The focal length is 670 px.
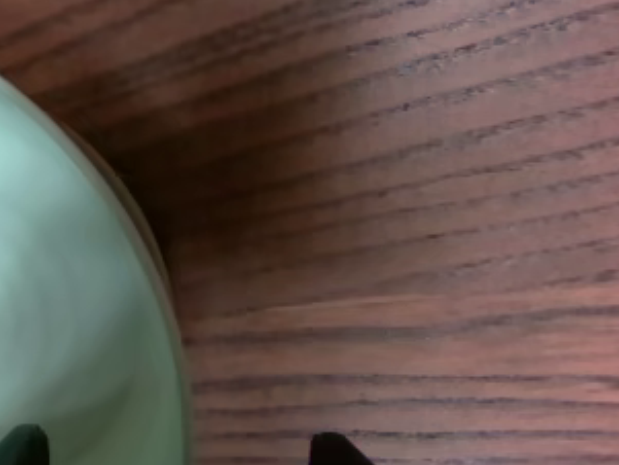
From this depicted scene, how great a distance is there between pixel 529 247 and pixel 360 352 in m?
0.037

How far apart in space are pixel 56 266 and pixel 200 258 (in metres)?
0.029

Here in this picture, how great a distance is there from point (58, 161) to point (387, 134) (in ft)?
0.207

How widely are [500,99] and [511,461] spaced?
0.071 m

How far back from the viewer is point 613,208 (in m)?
0.132

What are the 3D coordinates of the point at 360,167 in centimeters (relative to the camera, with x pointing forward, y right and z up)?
(13.0, 0.9, 1.2)

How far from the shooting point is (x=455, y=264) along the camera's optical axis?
0.440ft

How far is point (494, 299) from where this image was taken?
0.136m

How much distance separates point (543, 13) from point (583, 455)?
0.277 feet

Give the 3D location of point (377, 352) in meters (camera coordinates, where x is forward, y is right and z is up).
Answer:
(0.138, 0.013, -0.024)

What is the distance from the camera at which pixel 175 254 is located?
133mm

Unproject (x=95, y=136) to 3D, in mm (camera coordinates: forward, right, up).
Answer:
(128, -43, 19)

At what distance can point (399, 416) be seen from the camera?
14.1cm

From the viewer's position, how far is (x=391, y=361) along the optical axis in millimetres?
138

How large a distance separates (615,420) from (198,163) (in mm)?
94

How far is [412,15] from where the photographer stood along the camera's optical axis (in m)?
0.125

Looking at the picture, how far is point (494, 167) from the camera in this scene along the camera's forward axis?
131mm

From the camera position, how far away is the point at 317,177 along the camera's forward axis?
0.131m
